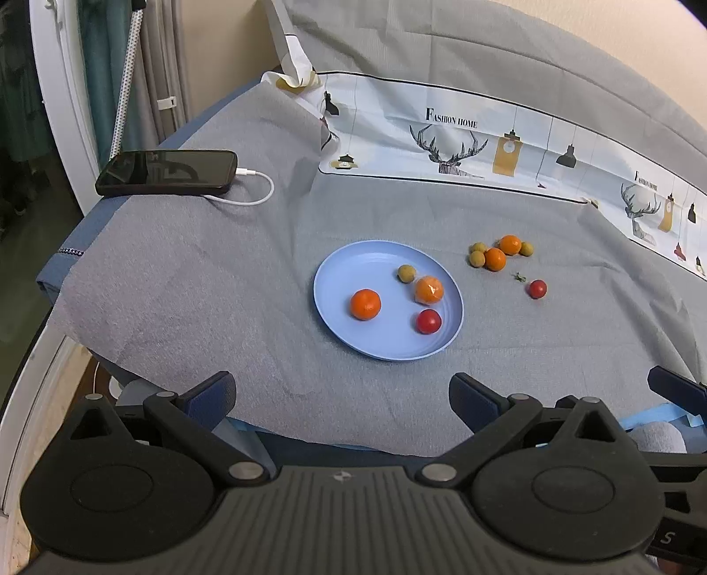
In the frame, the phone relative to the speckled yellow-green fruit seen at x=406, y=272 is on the left.
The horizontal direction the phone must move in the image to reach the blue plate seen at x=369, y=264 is right.
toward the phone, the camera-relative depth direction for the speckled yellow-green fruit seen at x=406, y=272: closer
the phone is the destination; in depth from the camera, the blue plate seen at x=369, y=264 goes closer
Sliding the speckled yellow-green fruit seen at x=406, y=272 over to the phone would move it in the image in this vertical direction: up.
